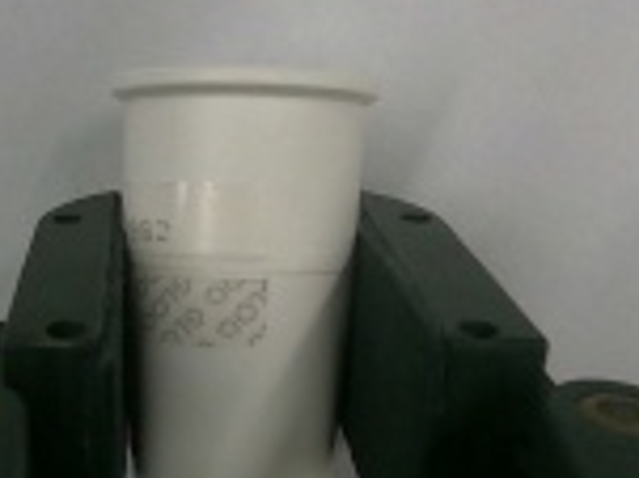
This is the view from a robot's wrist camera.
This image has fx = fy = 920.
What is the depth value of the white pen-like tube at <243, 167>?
3.2 inches.
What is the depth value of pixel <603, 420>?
3.0 inches.
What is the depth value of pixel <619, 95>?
4.6 inches.
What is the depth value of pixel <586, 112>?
4.5 inches.
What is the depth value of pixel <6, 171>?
4.3 inches.
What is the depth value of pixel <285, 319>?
3.2 inches.
